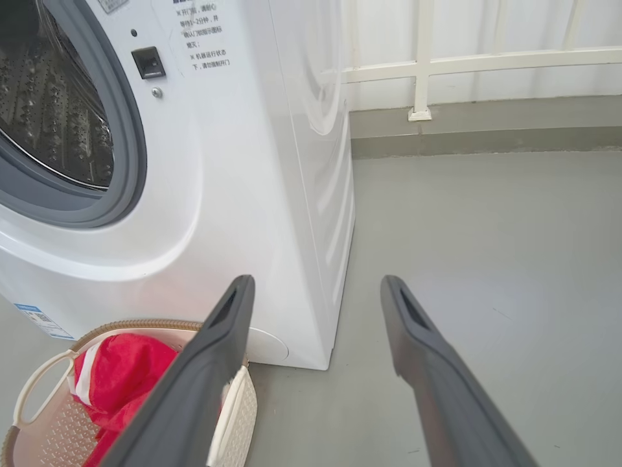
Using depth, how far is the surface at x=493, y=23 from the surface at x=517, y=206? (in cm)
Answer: My estimate is 67.0 centimeters.
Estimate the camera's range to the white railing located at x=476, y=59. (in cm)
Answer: Close to 109.7 centimeters.
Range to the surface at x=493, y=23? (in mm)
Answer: It's roughly 1077 millimeters from the lens.
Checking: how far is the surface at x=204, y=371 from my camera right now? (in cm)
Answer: Approximately 6.8 centimeters.
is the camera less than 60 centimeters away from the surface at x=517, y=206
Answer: No
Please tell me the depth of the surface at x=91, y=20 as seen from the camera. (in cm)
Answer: The camera is 25.9 centimeters from the surface at x=91, y=20.
